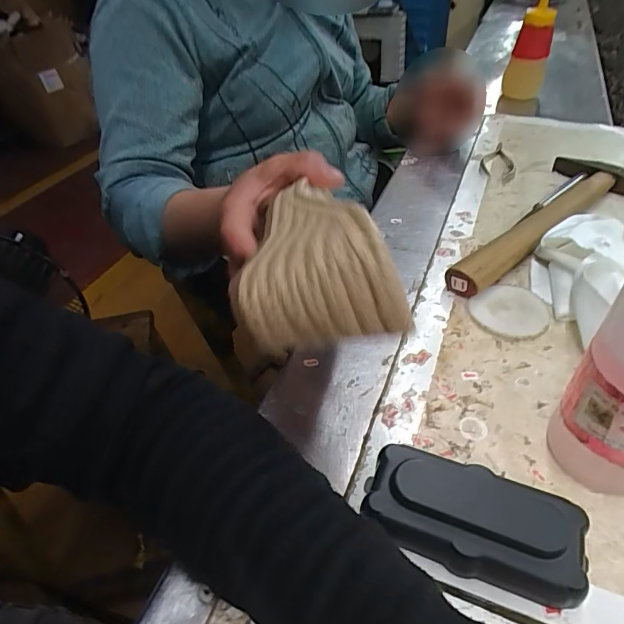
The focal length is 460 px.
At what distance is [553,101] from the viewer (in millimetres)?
759

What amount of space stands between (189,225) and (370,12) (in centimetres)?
113.7

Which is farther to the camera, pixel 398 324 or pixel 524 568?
pixel 524 568

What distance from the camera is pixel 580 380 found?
0.766 feet

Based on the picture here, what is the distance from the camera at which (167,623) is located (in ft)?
0.753

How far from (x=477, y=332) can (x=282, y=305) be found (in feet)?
0.714

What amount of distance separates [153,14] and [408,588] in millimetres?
556

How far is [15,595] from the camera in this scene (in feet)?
1.316

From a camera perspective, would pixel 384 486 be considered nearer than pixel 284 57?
Yes

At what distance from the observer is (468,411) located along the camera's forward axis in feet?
0.970

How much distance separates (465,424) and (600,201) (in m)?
0.331

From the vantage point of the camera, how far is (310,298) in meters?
0.168

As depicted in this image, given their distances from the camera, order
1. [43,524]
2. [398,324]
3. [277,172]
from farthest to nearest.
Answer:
[43,524] → [277,172] → [398,324]

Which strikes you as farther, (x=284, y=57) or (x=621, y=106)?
(x=621, y=106)

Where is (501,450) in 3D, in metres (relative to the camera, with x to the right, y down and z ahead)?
(0.114, 0.083, 0.274)

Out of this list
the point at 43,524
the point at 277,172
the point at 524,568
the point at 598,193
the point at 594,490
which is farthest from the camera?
the point at 43,524

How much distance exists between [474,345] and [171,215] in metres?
0.284

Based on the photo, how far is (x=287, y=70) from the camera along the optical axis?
571 mm

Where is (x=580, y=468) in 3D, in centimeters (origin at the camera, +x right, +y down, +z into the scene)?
(14.8, 8.6, 25.1)

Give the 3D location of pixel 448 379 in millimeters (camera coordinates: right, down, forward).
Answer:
(93, 46, 313)

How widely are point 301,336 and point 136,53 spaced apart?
0.458 metres

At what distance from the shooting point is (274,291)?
0.175 meters

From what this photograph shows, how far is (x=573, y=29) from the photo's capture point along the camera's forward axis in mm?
1074
